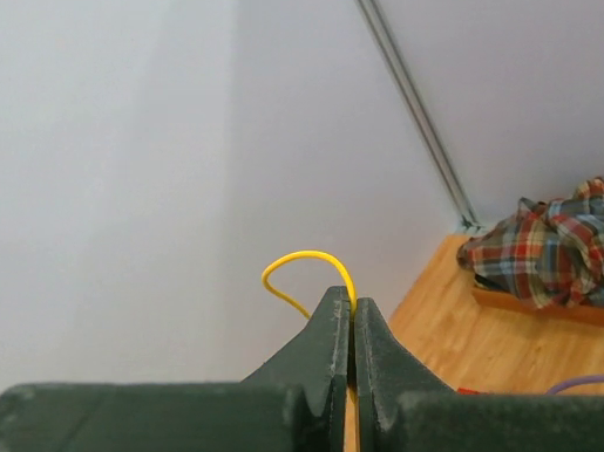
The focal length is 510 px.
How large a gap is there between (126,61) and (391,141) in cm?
53.8

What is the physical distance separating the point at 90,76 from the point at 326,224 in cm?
45.5

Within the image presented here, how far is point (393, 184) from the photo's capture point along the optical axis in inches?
41.71

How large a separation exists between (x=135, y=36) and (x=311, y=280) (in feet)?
1.590

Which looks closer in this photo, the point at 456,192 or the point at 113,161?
the point at 113,161

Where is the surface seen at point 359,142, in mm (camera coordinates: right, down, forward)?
(115, -164, 997)

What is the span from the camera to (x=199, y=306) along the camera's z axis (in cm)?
80.6

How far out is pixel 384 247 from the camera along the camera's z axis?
3.445 feet

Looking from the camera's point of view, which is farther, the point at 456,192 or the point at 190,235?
the point at 456,192

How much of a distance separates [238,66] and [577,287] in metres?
0.635

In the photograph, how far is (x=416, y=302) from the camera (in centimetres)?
106.1

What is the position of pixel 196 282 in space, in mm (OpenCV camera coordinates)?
(-160, 88, 801)

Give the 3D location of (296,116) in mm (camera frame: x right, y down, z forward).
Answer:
(-8, -192, 901)

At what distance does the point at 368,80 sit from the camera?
1.004m

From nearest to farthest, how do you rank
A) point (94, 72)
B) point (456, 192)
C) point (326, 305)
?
1. point (326, 305)
2. point (94, 72)
3. point (456, 192)

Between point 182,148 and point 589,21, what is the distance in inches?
25.74

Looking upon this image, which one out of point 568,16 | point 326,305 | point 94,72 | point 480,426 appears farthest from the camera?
point 568,16

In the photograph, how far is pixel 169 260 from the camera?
773 mm

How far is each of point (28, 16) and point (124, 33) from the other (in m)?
0.113

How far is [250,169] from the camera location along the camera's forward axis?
85.0 centimetres

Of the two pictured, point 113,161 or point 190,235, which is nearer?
point 113,161

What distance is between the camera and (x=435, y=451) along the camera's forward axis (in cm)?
3.1

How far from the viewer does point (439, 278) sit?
108.1 centimetres
